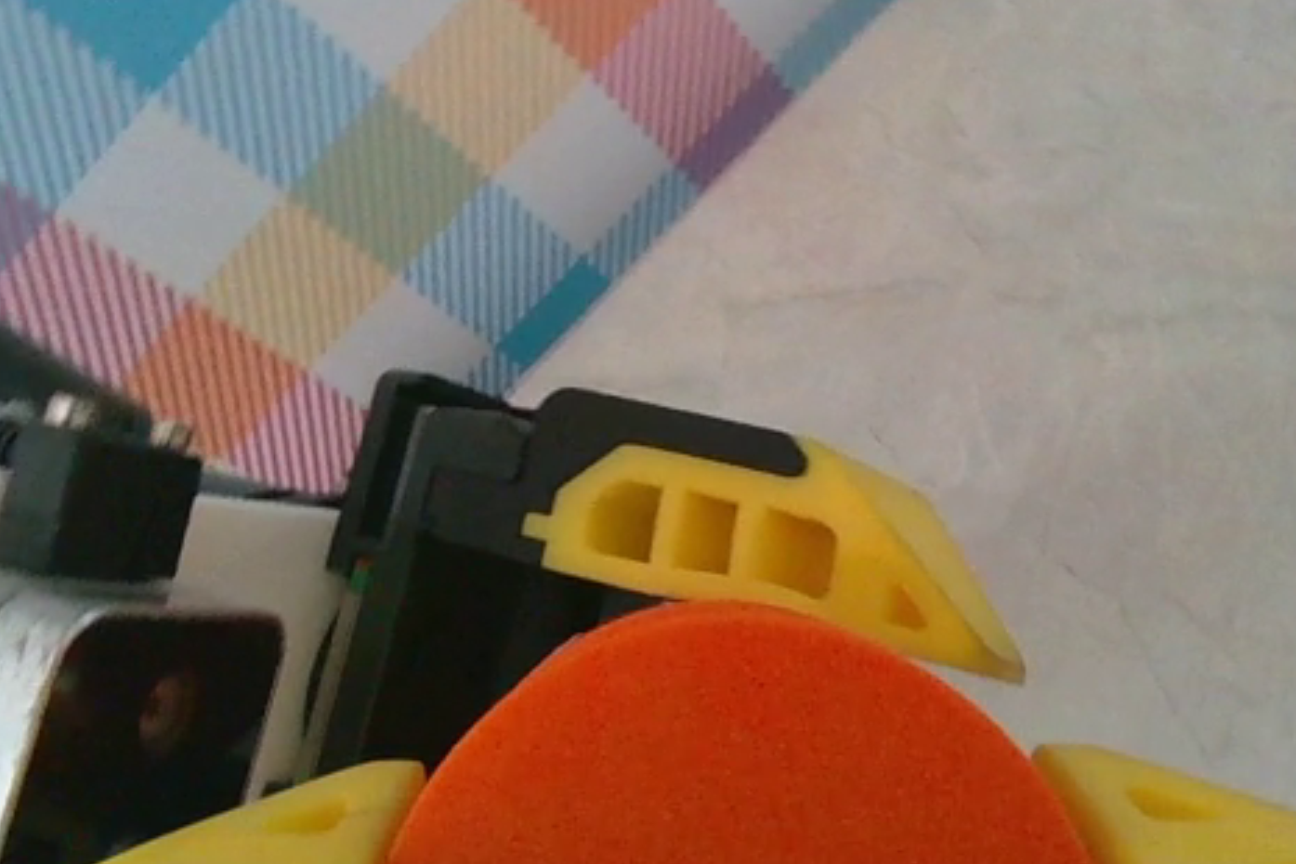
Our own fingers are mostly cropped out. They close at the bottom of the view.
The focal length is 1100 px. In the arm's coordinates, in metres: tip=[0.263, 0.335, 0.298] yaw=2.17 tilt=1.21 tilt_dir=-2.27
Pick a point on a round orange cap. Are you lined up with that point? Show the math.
Round orange cap: at (742, 857)
Going straight down, the gripper lands at: (679, 826)
Offset right in the picture ≈ 0.017 m
Offset up in the picture ≈ -0.009 m
Picture right, in the arm's axes = (cos(yaw), sin(yaw)) = (cos(2.17), sin(2.17)) = (-0.564, 0.826)
Picture up, in the arm's axes = (-sin(yaw), cos(yaw)) = (-0.826, -0.564)
Move = offset right * picture right + offset up * picture up = 0.017 * (-0.564, 0.826) + (-0.009) * (-0.826, -0.564) = (-0.002, 0.019) m
New position = tip + move = (0.263, 0.335) + (-0.002, 0.019) = (0.261, 0.354) m
Distance to move = sqrt((-0.002)^2 + 0.019^2) = 0.019 m
Lined up (within 0.02 m)? 0.019 < 0.02, so yes
